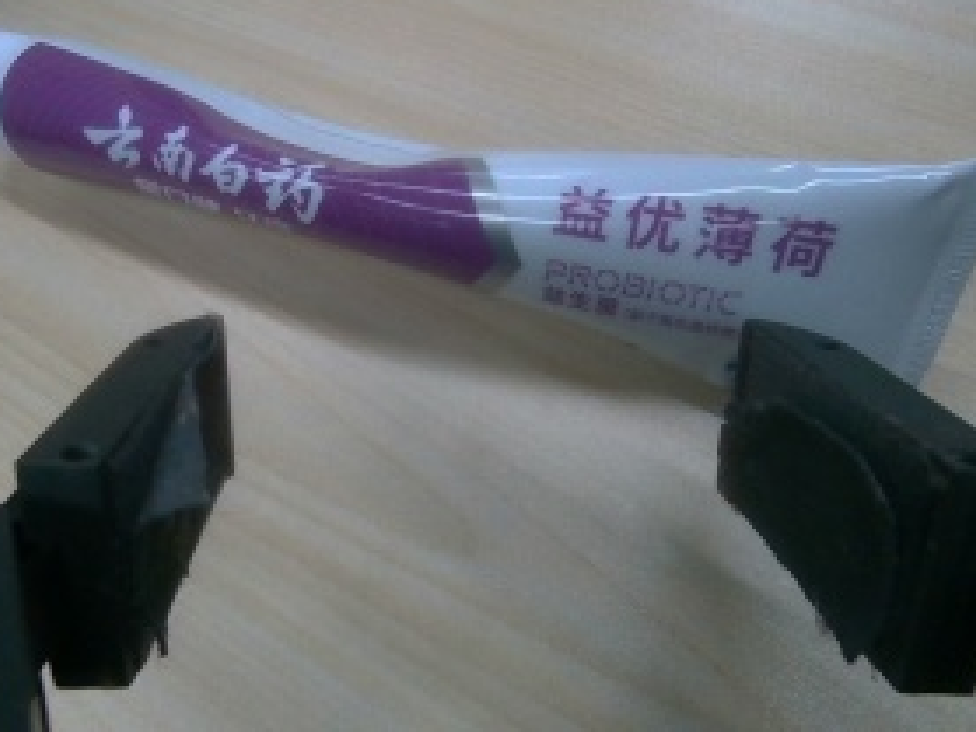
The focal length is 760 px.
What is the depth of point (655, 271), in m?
0.114
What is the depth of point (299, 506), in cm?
13.5
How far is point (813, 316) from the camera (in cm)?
11.3
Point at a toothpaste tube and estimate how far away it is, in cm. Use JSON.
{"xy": [662, 246], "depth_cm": 11.2}
